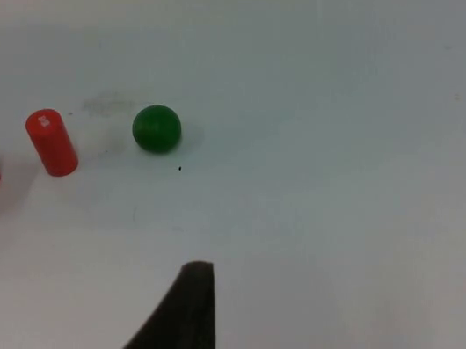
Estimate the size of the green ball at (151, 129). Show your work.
Actual span ~ 4.3 cm
Opposite edges: (132, 129), (180, 129)
Apparent span = 180 - 132 = 48 px
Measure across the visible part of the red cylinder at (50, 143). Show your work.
Actual span ~ 2.7 cm
Opposite edges: (37, 150), (67, 135)
Apparent span = sqrt((67 - 37)**2 + (150 - 135)**2) = 34 px
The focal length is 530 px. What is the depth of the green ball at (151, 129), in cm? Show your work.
Depth = focal length * actual span / apparent span = 530 * 4.3 / 48 = 47.5 cm
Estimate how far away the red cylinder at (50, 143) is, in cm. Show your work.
Depth = focal length * actual span / apparent span = 530 * 2.7 / 34 = 42.1 cm
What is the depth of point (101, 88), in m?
0.554
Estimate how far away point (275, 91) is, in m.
0.551
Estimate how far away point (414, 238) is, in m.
0.439
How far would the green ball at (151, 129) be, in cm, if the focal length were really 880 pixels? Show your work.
Depth = focal length * actual span / apparent span = 880 * 4.3 / 48 = 78.8 cm
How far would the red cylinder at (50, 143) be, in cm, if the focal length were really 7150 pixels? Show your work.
Depth = focal length * actual span / apparent span = 7150 * 2.7 / 34 = 567.8 cm
